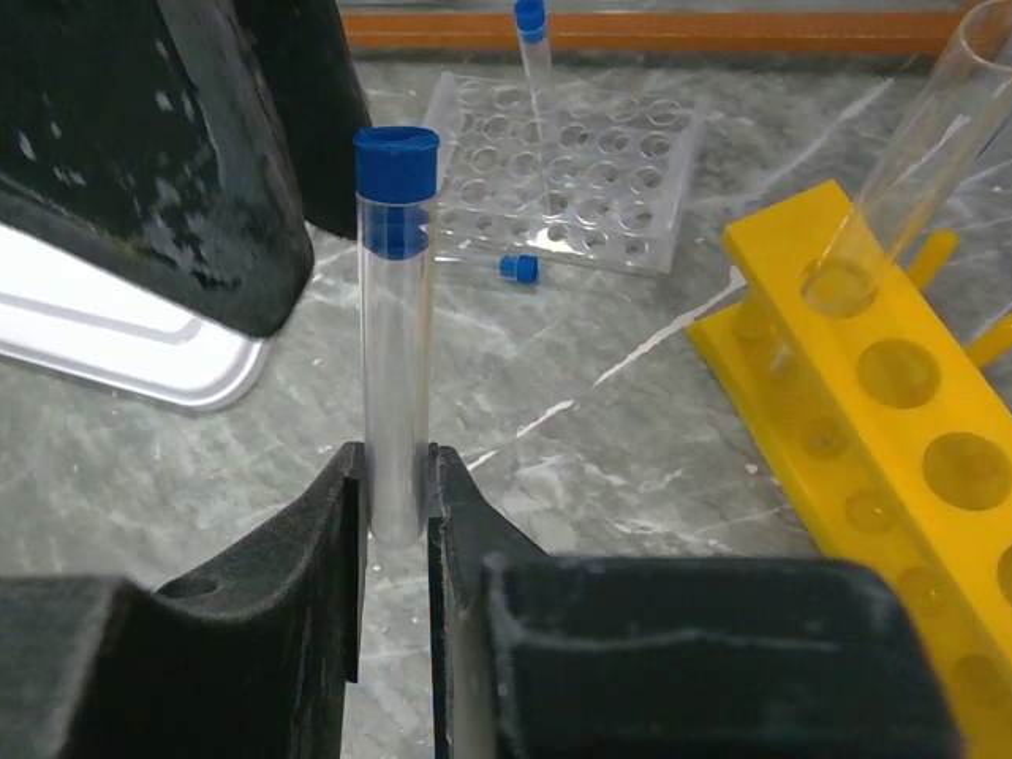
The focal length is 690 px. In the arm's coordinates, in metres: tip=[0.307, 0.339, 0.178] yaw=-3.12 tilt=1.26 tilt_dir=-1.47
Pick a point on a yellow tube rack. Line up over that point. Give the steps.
Yellow tube rack: at (930, 494)
Going straight down, the gripper lands at: (401, 462)
Offset right in the image ≈ 0.132 m
Offset up in the image ≈ 0.002 m
Image right, in the arm's axes = (cos(yaw), sin(yaw)) = (cos(-3.12), sin(-3.12)) = (-1.000, -0.022)
Image up, in the arm's axes = (-sin(yaw), cos(yaw)) = (0.022, -1.000)
Move = offset right × image right + offset up × image up = 0.132 × (-1.000, -0.022) + 0.002 × (0.022, -1.000) = (-0.132, -0.005) m
New position = tip + move = (0.307, 0.339) + (-0.132, -0.005) = (0.175, 0.334) m
Distance to move = √((-0.132)² + (-0.005)²) = 0.132 m
Already lined up (within 0.02 m)? 0.132 ≥ 0.02, so no
